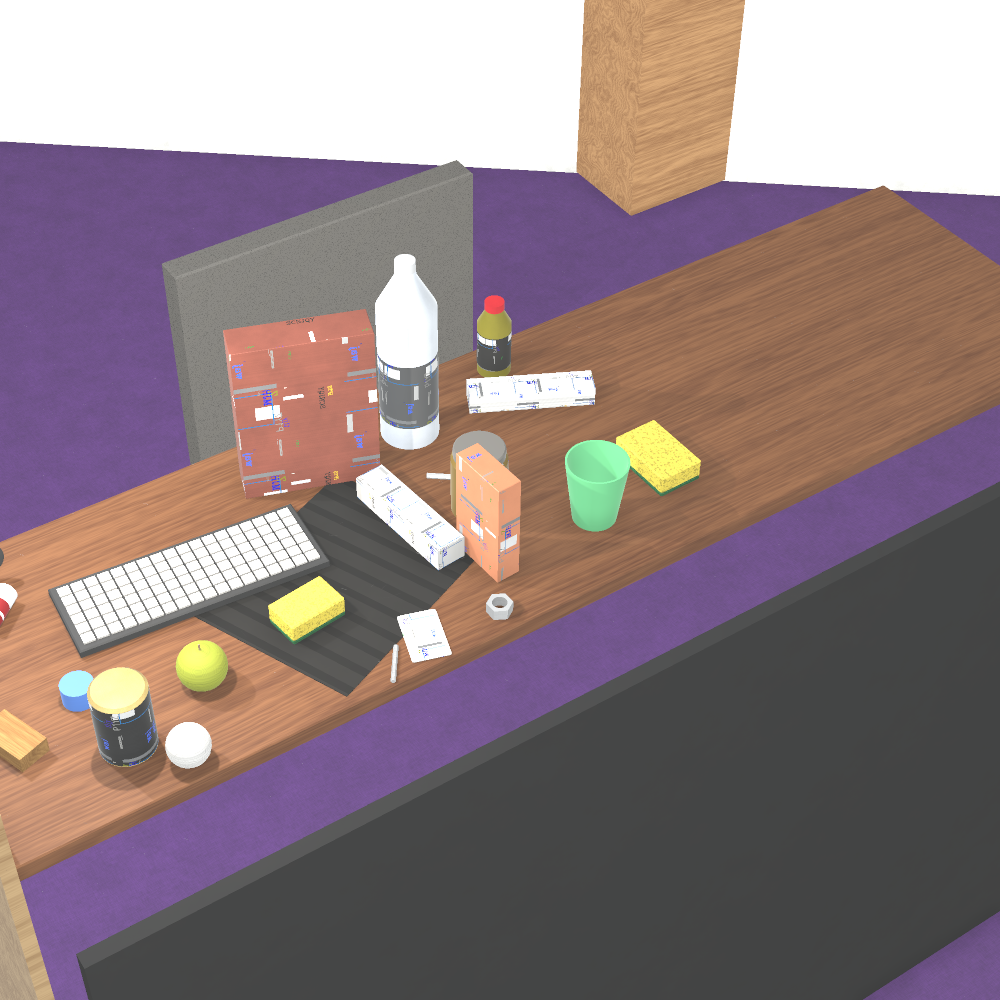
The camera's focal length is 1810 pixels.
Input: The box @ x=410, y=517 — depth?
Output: approximately 251 cm
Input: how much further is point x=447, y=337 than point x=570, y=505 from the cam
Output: approximately 153 cm
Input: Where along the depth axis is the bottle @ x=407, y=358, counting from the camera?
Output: approximately 256 cm
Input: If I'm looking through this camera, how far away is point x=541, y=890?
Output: approximately 219 cm
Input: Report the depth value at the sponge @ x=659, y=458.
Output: approximately 261 cm
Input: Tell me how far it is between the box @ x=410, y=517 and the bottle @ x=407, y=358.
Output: approximately 23 cm
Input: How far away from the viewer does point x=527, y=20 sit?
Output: approximately 460 cm
